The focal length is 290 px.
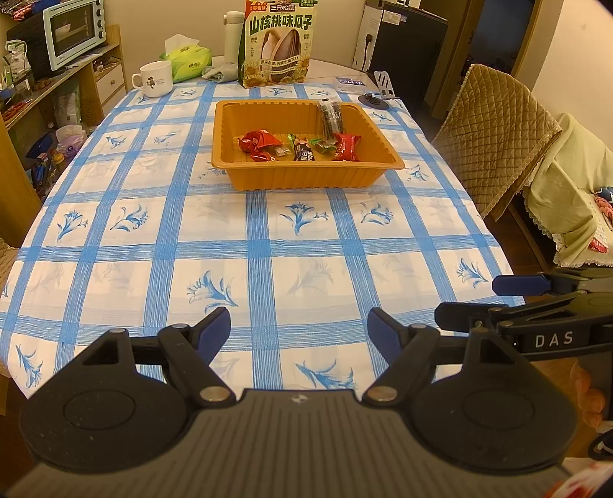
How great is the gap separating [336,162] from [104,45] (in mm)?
1503

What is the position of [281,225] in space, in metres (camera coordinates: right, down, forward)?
(-0.023, -0.023, 0.379)

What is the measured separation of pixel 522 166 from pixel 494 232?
3.589ft

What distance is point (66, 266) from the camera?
0.956 feet

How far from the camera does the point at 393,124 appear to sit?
2.040 ft

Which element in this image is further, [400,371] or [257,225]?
[257,225]

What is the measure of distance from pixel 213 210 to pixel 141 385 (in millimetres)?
344

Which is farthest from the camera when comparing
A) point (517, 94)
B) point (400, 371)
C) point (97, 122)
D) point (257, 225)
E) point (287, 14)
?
point (97, 122)

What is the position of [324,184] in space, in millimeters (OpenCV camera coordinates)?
(38, -87, 425)

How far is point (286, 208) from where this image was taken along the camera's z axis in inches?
15.74

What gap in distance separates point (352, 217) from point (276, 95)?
43.1 centimetres

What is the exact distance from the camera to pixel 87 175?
40.3 cm

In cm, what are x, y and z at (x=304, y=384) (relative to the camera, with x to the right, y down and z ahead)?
(0.5, 13.9, 25.6)

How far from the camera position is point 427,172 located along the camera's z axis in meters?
0.510

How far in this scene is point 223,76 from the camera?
652mm

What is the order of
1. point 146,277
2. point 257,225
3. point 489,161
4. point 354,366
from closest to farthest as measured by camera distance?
point 354,366
point 146,277
point 257,225
point 489,161

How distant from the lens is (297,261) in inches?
13.64

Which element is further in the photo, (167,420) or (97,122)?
(97,122)

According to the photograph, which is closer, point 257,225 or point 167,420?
point 167,420

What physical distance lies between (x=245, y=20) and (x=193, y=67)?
24.5 centimetres

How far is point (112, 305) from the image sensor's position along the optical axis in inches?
10.80

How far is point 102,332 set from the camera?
252 millimetres

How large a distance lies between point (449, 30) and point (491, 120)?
215.1cm
